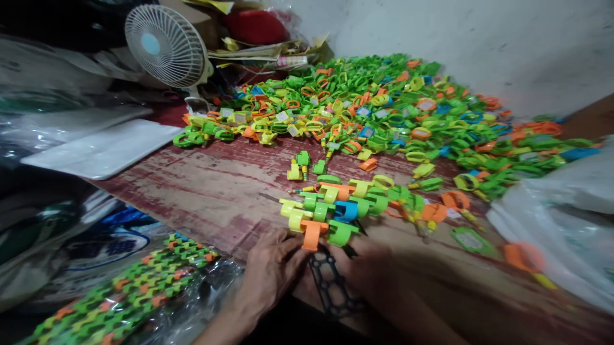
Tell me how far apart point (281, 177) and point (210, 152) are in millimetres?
232

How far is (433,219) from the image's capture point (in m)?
0.302

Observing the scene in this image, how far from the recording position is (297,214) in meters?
0.187

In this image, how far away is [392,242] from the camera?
0.916 ft

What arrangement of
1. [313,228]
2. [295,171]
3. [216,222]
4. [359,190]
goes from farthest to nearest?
[295,171] → [216,222] → [359,190] → [313,228]

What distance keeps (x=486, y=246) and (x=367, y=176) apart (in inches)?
10.39

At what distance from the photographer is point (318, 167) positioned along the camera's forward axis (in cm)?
38.6

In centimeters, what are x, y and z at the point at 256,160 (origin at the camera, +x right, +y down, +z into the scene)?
(-12.7, -4.5, 41.8)

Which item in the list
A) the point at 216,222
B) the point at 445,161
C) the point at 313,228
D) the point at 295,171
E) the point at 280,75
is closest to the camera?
the point at 313,228

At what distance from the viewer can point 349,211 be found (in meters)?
0.194

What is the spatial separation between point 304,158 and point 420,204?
28.9 centimetres

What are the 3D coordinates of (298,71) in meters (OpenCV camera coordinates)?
(-0.019, -0.622, 0.697)

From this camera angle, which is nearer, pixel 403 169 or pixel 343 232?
pixel 343 232

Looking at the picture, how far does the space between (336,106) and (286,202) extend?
1.873 ft

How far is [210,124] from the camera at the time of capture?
440 mm

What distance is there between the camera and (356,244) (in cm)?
19.5

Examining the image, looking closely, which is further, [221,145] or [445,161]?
[445,161]

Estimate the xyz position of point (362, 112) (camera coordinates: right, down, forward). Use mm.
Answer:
(219, -291, 545)

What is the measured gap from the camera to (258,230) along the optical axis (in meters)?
0.276

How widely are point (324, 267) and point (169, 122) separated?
2.437 ft

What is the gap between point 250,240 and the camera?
26.2 centimetres

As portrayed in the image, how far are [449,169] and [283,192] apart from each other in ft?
1.772
